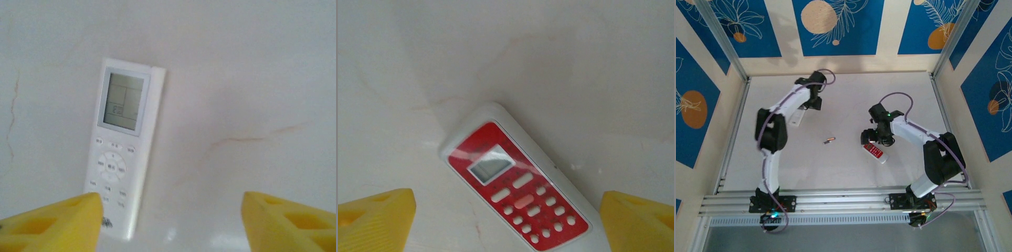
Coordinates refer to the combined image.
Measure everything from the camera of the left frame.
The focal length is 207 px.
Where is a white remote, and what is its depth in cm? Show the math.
Position in the image: (123, 149)
Endpoints: (102, 231), (135, 63)
Apparent size = √((135 - 102)² + (231 - 63)²) = 171 px
True size ≈ 15.6 cm
Depth = focal length · true size / apparent size = 207 · 15.6 / 171 = 18.9 cm
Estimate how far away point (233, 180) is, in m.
0.168
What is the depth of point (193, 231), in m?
0.182
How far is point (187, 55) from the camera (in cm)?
16.5
